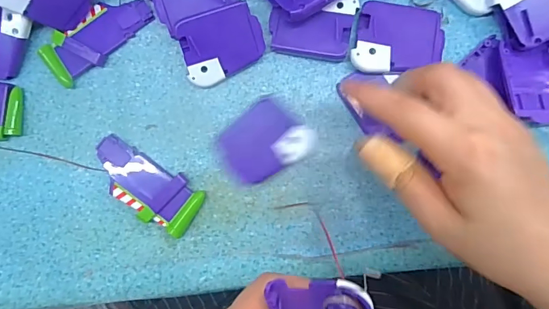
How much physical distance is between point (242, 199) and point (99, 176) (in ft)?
0.372

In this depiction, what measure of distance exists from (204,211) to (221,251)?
1.27 inches

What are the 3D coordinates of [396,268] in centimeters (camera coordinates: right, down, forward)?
(8.7, 8.1, 32.4)

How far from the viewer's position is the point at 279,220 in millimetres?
323

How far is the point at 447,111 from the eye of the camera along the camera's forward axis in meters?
0.237

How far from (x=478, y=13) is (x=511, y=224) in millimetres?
169

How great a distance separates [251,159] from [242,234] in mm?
56

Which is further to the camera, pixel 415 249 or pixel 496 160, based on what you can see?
pixel 415 249

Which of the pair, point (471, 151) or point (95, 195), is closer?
point (471, 151)

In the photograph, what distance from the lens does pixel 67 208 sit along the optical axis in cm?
32.0

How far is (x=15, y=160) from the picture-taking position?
31.9 centimetres

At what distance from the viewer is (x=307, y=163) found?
12.69 inches

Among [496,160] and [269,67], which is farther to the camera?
[269,67]

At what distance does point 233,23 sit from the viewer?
298mm

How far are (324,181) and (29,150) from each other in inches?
9.13

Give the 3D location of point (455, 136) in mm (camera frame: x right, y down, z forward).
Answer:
(90, -10, 220)

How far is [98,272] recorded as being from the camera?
0.323m

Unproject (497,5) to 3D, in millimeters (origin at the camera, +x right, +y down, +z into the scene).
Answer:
(155, -105, 298)

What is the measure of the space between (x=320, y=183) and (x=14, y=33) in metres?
0.260

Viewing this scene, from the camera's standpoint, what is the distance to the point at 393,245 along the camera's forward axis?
1.058ft

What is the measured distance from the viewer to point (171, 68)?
1.046 feet
